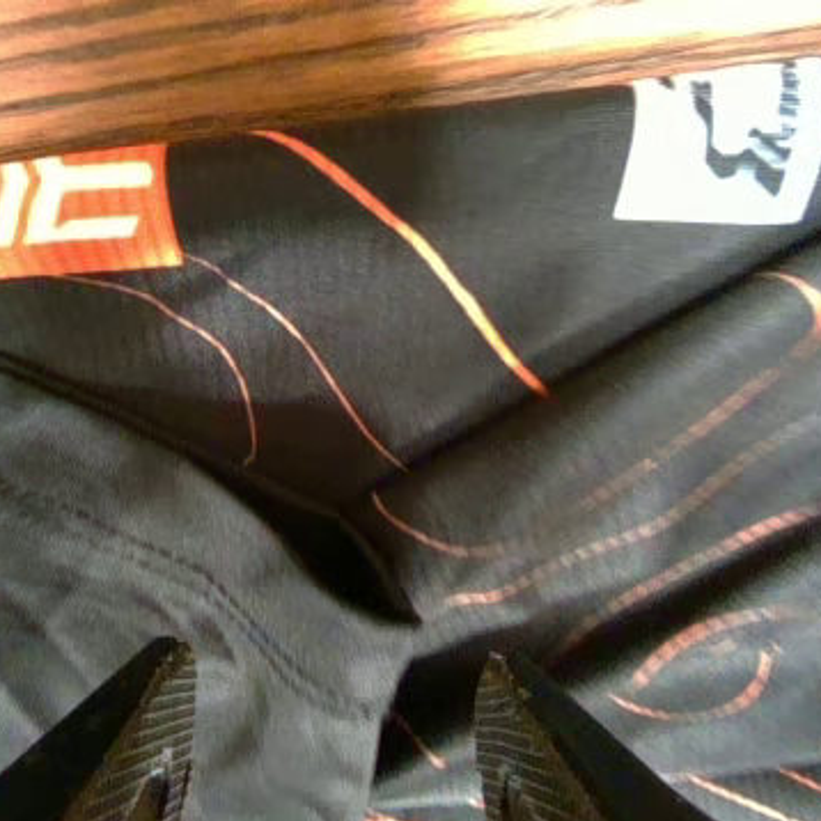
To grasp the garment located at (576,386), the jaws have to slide right.
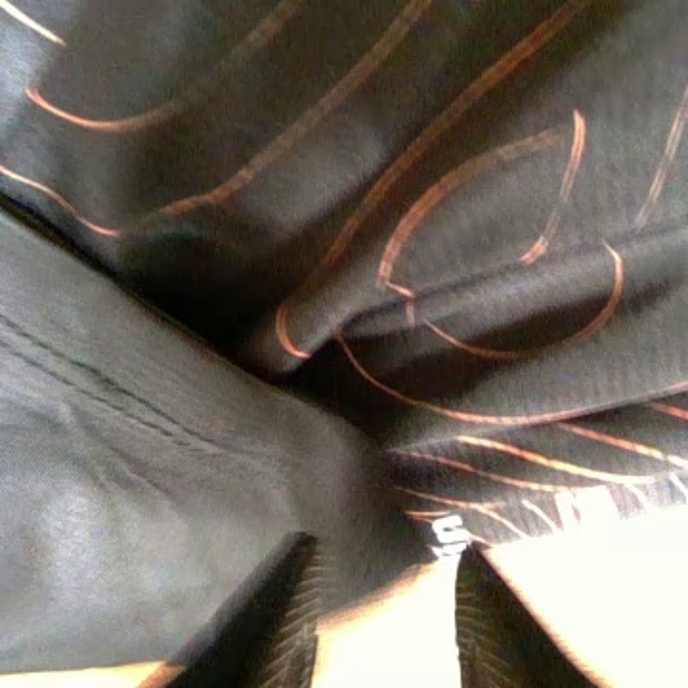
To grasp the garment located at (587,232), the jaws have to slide right.
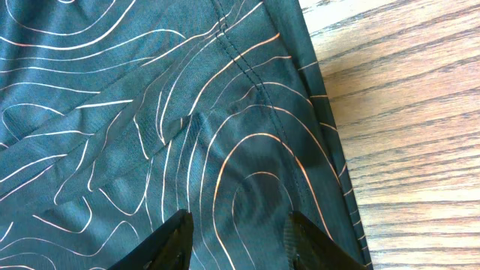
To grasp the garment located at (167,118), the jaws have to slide left.
